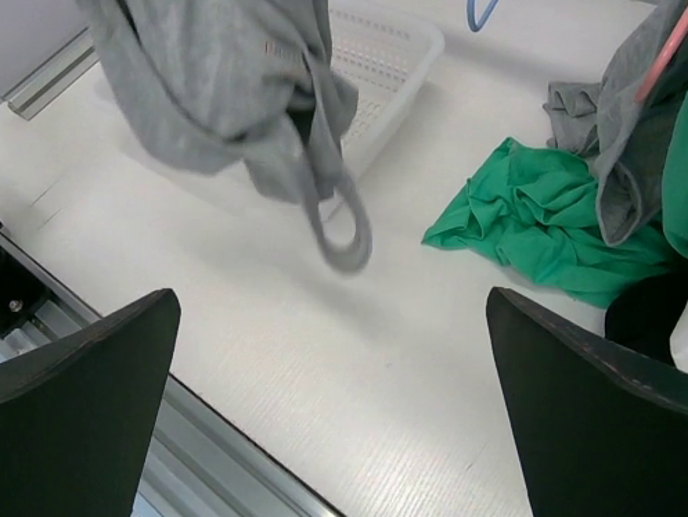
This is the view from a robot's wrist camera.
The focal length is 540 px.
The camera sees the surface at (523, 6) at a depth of 71.8 cm.
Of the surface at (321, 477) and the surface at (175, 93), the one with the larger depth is the surface at (321, 477).
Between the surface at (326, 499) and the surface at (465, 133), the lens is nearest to the surface at (326, 499).
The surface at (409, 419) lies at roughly 47.6 cm from the camera.
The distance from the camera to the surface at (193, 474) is 47.7 cm.
